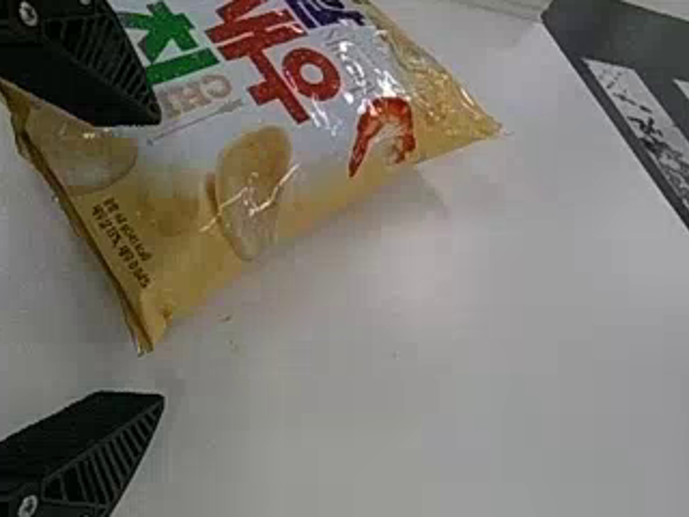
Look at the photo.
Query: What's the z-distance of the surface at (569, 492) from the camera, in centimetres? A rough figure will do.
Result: About 22 cm from the camera.
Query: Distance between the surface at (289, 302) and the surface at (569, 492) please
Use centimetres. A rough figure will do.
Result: approx 16 cm
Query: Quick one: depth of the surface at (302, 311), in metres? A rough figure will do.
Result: Maybe 0.23 m.
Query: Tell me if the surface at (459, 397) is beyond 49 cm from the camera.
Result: no
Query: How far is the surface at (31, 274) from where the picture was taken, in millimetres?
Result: Maybe 194 mm.
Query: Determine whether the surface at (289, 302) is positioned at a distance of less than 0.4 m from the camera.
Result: yes
